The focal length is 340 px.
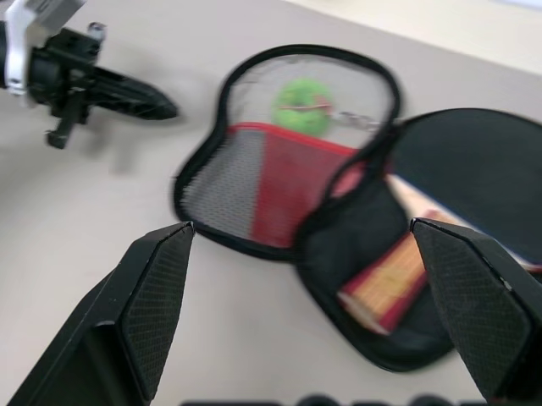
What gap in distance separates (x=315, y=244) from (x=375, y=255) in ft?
0.139

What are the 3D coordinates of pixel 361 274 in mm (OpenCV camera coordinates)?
(64, 48, 224)

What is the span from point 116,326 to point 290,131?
0.273 m

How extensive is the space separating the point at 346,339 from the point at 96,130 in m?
0.295

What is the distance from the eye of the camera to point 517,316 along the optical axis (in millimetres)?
61

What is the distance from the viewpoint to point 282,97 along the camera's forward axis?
34.0 cm

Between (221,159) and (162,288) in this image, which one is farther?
(221,159)

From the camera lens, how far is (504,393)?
6.4 centimetres

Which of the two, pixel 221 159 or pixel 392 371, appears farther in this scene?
pixel 221 159

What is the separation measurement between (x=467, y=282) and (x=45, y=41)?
0.313m

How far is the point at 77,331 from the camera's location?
5.7 cm

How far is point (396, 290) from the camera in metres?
0.215

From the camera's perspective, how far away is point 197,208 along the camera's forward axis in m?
0.269

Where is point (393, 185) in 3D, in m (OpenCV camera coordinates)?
(0.103, -0.014, 0.271)

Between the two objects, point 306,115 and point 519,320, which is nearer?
point 519,320

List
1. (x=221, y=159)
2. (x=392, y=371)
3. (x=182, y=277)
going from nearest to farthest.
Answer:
(x=182, y=277), (x=392, y=371), (x=221, y=159)

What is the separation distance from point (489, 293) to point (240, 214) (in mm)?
211

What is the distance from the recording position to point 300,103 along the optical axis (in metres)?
0.334

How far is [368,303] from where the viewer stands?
21.0 centimetres

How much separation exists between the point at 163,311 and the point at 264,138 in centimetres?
24.7

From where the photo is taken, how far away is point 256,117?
0.328 metres

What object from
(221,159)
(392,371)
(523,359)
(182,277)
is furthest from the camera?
(221,159)

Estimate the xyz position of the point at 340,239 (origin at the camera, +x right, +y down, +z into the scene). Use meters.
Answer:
(0.054, 0.027, 0.241)
